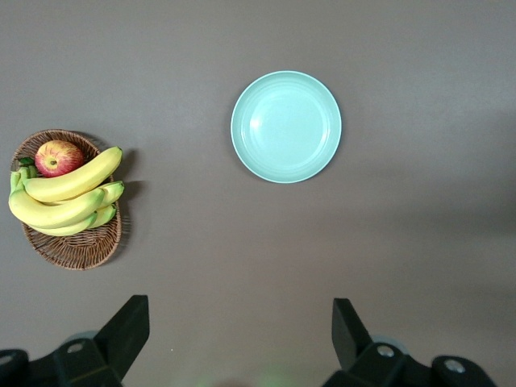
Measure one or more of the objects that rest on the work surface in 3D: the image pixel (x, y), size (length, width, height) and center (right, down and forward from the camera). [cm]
1. turquoise plate: [286, 126]; [19.5, 19.5, 1.8]; [5.1, -12.0, 57.8] cm

